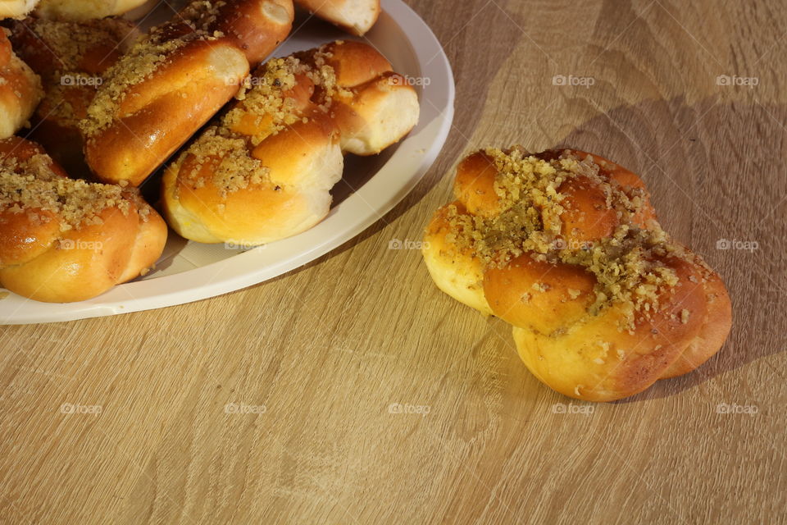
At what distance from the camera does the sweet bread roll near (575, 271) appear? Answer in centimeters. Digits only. 34.6
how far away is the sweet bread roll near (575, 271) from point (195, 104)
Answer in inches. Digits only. 5.6
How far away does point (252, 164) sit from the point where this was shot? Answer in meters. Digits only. 0.378
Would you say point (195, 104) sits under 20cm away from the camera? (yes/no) no
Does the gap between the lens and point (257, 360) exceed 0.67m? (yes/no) no
